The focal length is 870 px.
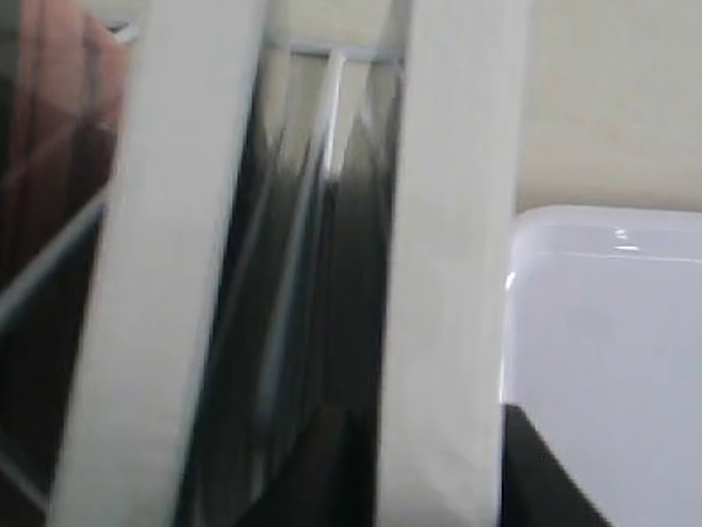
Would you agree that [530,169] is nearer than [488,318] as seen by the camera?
No

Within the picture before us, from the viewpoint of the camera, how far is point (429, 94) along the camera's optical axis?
0.087 meters

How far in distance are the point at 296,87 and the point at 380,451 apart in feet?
0.735

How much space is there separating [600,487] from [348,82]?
15.8 cm

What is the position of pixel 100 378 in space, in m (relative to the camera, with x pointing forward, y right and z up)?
(0.083, -0.023, -0.011)

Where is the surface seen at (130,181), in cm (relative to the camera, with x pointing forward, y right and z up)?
(8.6, -2.1, 0.8)

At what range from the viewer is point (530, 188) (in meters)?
0.294

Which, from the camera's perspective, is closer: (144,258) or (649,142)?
(144,258)

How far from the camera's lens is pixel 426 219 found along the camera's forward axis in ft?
0.279

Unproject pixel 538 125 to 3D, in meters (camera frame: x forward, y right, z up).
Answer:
(0.295, 0.064, 0.048)

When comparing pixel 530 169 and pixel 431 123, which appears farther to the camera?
pixel 530 169

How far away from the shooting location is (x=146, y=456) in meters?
0.082

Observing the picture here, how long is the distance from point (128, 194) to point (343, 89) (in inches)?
8.52

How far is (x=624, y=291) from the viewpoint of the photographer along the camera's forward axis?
11.27 inches

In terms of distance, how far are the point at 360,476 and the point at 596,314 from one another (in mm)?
204

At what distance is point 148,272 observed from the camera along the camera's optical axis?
85mm

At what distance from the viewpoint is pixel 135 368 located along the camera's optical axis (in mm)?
83

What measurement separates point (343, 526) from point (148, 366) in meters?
0.025

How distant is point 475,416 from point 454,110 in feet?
0.099

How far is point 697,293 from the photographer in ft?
0.940

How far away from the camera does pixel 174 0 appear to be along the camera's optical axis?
8.9 cm
